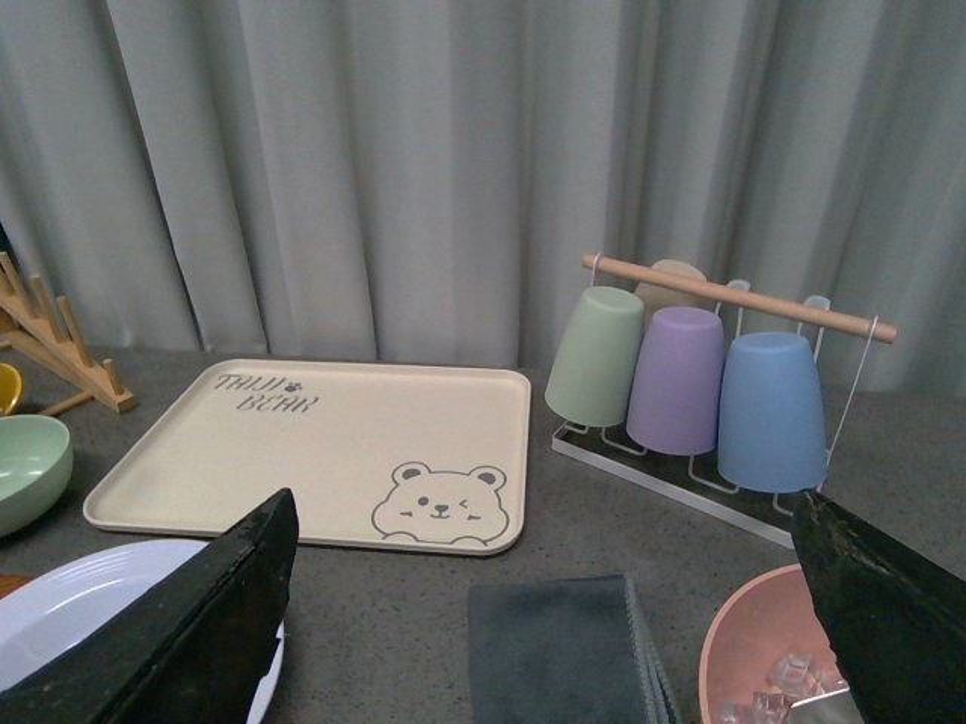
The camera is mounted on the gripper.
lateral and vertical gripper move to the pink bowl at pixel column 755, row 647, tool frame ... 15cm to the right; 24cm down.
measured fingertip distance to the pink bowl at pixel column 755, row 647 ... 32cm.
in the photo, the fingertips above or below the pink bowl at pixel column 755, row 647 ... Above.
